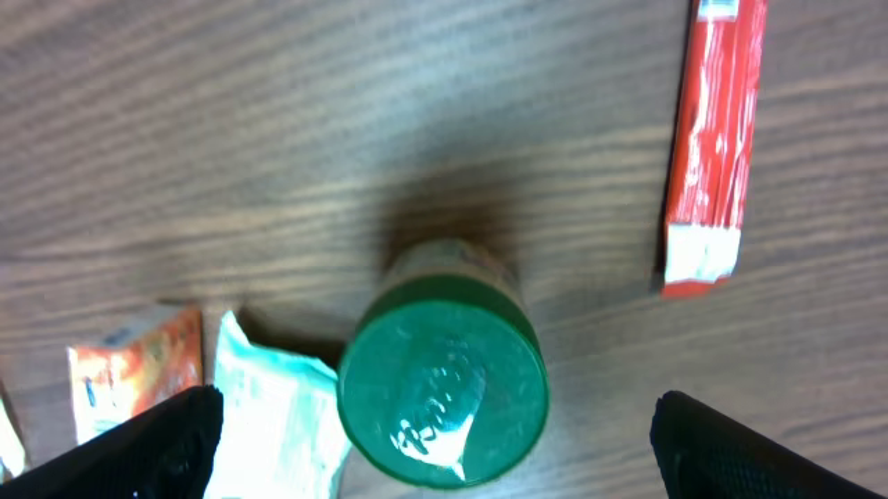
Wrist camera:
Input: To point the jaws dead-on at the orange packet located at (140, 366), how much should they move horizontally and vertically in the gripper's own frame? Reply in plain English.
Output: You'd move 0.123 meters to the left and 0.049 meters down.
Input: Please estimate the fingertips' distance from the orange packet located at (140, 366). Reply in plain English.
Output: 0.151 meters.
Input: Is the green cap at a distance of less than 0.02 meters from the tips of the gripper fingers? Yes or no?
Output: No.
